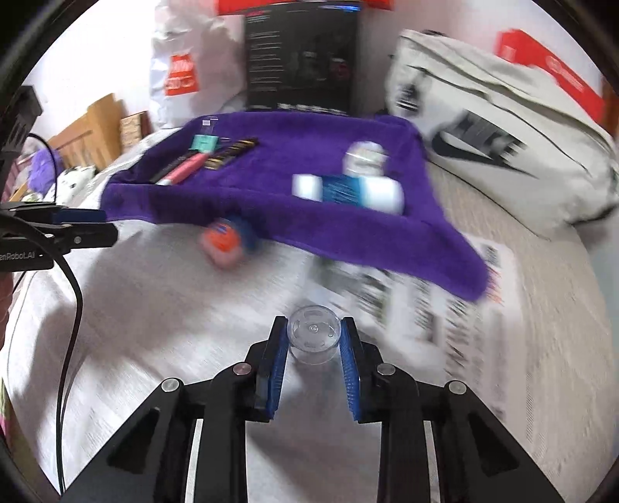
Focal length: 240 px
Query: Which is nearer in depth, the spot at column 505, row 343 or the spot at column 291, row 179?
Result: The spot at column 505, row 343
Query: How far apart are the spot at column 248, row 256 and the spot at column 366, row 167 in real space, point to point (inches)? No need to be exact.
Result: 5 inches
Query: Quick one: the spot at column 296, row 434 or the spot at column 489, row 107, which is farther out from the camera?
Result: The spot at column 489, row 107
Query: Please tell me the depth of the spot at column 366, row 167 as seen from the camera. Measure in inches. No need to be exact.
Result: 8 inches
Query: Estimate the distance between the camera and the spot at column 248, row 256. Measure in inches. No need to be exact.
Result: 7 inches
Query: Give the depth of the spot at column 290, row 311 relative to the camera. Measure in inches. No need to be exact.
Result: 6 inches
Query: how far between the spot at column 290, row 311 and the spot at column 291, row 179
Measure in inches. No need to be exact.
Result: 5 inches
